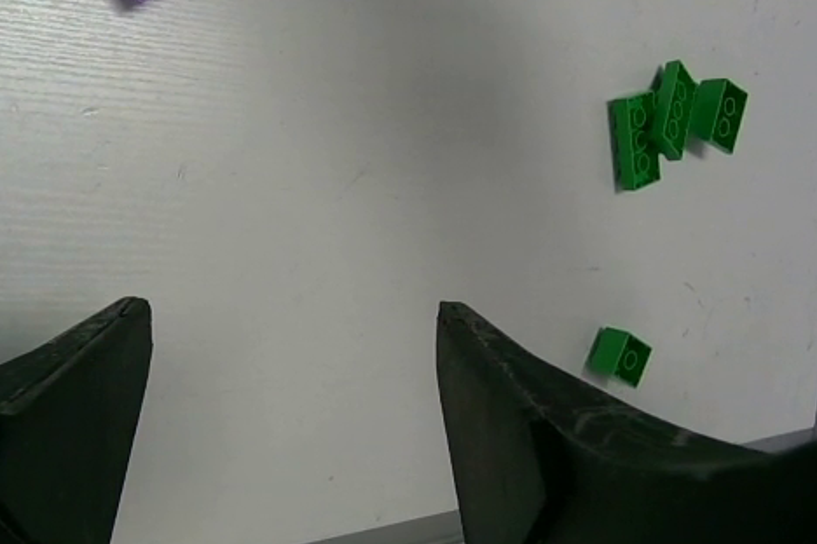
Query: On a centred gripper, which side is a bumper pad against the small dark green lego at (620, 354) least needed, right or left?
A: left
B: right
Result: A
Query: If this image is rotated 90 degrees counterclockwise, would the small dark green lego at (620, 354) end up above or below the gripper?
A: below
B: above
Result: B
